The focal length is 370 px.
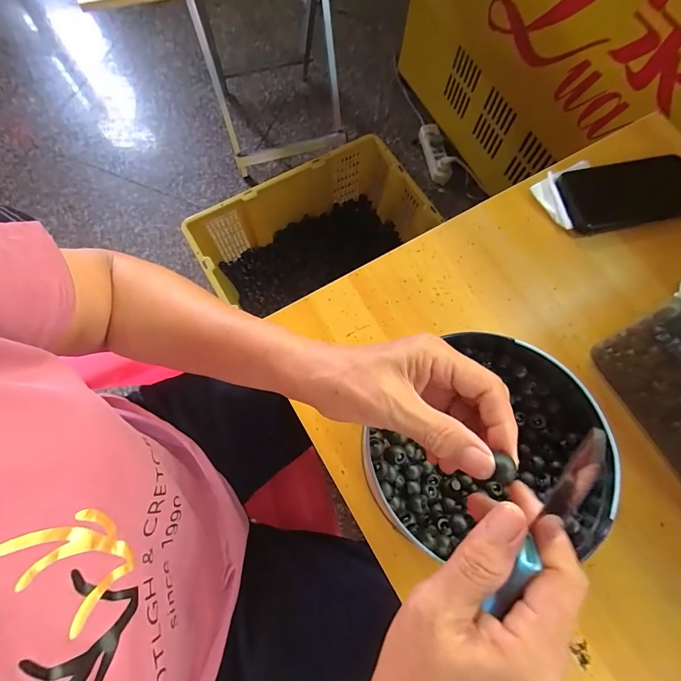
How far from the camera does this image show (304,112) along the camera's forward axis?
1135 millimetres

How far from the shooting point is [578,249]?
0.422m

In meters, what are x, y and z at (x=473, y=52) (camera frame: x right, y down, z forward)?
(0.314, -0.678, 0.871)

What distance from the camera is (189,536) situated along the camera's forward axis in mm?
294

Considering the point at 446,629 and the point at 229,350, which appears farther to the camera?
the point at 229,350

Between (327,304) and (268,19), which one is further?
(268,19)

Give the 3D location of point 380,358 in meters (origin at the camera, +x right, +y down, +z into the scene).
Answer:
(0.024, 0.011, 0.223)

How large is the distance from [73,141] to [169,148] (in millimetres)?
273

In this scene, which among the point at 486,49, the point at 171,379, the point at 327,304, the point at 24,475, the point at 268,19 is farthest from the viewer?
the point at 268,19

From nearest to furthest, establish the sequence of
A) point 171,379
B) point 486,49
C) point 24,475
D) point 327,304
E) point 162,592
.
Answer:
1. point 24,475
2. point 162,592
3. point 327,304
4. point 171,379
5. point 486,49

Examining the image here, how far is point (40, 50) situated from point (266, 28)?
72.1 centimetres

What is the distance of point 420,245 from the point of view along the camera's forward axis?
41.8 cm

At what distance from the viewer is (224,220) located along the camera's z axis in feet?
2.604

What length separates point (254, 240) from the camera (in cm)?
89.6

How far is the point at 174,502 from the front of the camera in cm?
26.2

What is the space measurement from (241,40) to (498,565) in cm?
158.2

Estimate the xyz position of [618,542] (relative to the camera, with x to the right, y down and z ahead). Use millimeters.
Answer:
(254, 185, 338)

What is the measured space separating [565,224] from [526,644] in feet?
1.365

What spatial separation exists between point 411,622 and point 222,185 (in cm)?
110.5

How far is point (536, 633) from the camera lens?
159 millimetres

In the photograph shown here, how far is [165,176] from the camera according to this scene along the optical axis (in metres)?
1.061

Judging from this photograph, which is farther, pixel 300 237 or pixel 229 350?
pixel 300 237

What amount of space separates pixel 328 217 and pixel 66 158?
0.800 metres
